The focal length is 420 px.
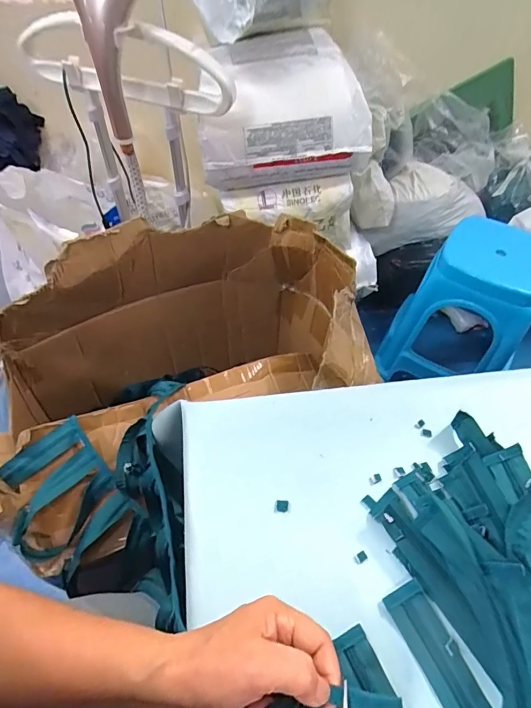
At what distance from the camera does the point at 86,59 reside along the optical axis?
2.490ft

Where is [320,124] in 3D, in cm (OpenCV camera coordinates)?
(11.7, -49.1, 89.3)

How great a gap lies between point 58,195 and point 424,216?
1.001 metres

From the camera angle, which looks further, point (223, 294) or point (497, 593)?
point (223, 294)

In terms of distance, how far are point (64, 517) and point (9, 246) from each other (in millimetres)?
758

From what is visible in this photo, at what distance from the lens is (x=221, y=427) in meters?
0.435

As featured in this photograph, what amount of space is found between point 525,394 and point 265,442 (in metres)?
0.299

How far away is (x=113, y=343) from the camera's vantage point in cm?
88.3

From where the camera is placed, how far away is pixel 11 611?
0.271 m

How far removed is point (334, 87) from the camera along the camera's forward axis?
886 mm

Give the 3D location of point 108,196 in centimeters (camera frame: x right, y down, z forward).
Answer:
(-39.1, -39.2, 103.9)

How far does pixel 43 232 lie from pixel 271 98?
1.886ft

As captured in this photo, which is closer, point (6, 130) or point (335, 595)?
point (335, 595)

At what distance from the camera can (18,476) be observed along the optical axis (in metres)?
0.549

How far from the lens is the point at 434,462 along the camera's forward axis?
42.1 centimetres

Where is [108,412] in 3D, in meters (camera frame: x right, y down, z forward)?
(-0.233, 0.086, 0.619)

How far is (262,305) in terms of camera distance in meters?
0.985

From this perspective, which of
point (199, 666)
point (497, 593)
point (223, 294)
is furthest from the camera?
point (223, 294)

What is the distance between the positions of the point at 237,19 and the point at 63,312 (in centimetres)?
64.2

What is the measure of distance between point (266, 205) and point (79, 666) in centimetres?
94.1

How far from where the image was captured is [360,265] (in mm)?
1178

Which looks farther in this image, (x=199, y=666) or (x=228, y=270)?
(x=228, y=270)

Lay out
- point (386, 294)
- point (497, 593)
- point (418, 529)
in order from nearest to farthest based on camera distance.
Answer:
point (497, 593) < point (418, 529) < point (386, 294)
